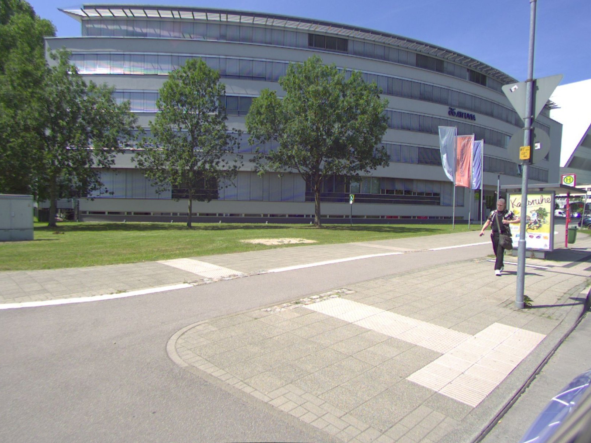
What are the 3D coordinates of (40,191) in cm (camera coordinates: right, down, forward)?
(-3032, -347, 4157)

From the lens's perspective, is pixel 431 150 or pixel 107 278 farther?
pixel 431 150

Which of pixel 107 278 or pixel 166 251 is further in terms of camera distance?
pixel 166 251

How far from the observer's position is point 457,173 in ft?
89.2

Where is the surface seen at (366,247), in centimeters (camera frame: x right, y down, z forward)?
(250, 88, 1329)

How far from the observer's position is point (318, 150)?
888 inches

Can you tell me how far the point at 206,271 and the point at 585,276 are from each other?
8.72m

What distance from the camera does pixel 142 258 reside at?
355 inches

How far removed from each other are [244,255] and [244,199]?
951 inches

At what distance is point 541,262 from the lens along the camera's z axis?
1129cm

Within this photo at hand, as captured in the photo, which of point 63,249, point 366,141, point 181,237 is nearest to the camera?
point 63,249

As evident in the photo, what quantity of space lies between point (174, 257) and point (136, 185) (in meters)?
26.0

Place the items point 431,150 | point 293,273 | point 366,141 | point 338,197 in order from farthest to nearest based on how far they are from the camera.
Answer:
1. point 431,150
2. point 338,197
3. point 366,141
4. point 293,273

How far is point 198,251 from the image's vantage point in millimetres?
10540

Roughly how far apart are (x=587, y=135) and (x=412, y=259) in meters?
76.7

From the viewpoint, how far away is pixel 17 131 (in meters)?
19.7

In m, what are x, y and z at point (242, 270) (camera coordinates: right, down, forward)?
(-1.18, 1.05, 8.14)

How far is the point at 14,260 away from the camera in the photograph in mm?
8349

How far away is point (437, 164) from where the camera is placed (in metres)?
40.7

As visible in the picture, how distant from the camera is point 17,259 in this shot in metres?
8.48

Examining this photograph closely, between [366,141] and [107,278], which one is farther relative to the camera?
[366,141]

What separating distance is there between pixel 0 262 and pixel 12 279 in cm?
226

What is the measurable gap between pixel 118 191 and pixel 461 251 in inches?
1155
